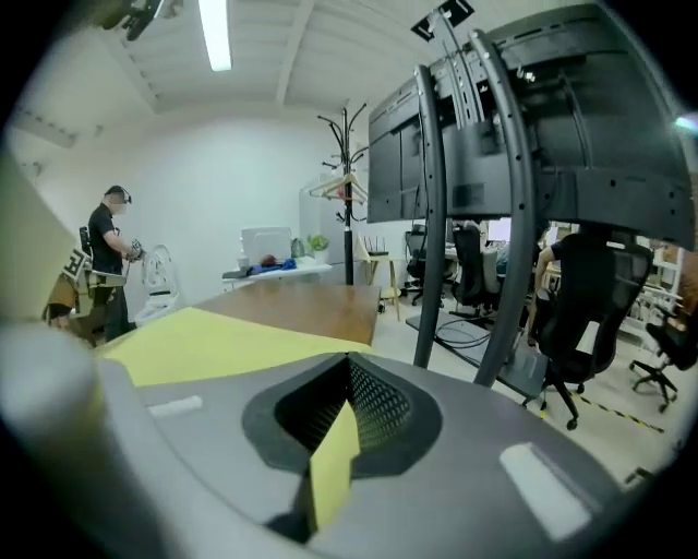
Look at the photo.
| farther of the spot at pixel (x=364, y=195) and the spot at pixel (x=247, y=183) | The spot at pixel (x=247, y=183). |
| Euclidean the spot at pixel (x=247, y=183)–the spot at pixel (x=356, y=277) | 5 ft. |
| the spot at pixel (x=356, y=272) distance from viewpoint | 6 ft. |
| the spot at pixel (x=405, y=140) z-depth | 2 ft. |
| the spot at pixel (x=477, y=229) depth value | 4 ft. |
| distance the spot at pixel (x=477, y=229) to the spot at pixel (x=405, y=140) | 3 ft. |
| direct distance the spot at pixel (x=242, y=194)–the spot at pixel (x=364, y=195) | 5 ft. |
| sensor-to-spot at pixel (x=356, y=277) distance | 6 ft. |
